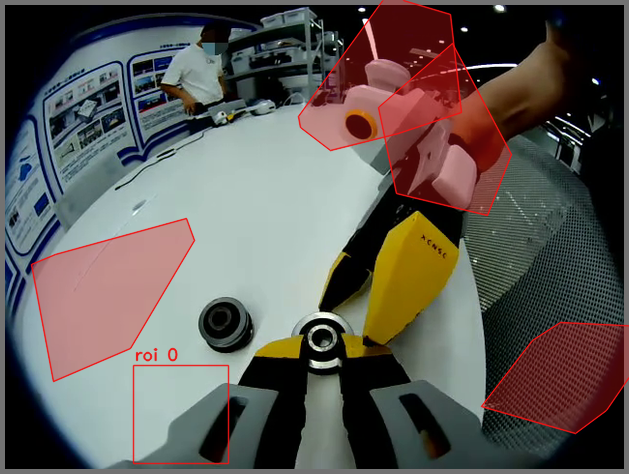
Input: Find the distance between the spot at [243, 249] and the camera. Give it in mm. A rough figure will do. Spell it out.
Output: Two hundred ten millimetres
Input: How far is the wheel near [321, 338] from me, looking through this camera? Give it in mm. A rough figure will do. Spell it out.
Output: One hundred twenty-seven millimetres
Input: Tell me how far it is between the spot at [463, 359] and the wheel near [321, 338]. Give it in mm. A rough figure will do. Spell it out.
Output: One hundred fifteen millimetres
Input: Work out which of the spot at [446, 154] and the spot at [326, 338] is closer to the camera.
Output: The spot at [446, 154]
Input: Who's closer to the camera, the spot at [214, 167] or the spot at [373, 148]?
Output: The spot at [373, 148]
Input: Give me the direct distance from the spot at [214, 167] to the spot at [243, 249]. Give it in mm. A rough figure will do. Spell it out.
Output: Three hundred eleven millimetres
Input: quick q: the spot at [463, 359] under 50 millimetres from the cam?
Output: No
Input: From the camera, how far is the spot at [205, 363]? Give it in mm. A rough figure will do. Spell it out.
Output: One hundred twenty millimetres
